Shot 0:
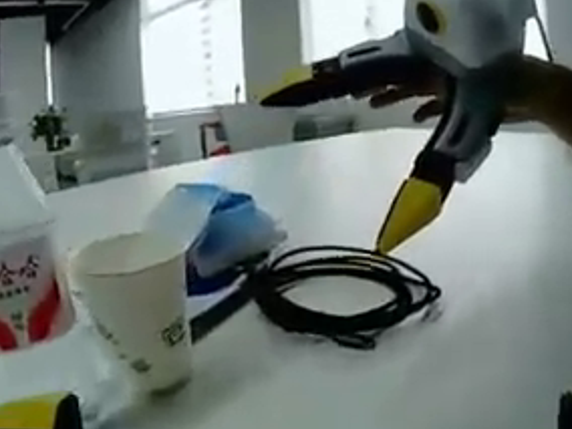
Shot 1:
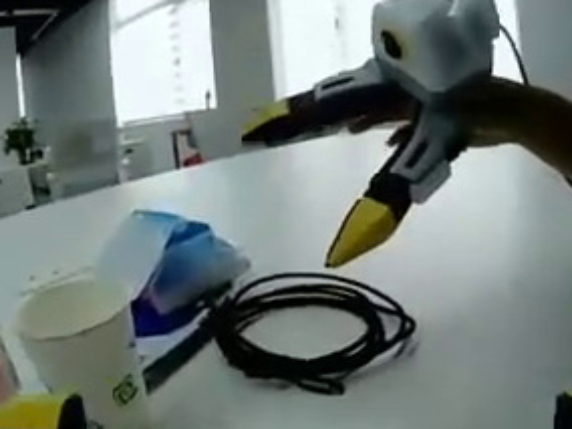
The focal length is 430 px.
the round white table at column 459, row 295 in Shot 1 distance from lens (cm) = 33.9
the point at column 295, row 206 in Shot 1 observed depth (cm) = 69.9
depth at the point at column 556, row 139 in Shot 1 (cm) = 27.7
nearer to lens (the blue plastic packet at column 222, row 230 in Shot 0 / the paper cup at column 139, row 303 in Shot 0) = paper cup
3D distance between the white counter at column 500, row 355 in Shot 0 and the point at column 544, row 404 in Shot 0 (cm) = 5.4
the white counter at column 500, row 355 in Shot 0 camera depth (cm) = 23.3
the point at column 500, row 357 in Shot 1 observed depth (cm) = 24.6
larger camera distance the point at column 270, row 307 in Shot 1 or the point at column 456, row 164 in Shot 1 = point at column 456, row 164 in Shot 1
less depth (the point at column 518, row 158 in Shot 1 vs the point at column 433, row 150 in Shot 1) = point at column 433, row 150 in Shot 1
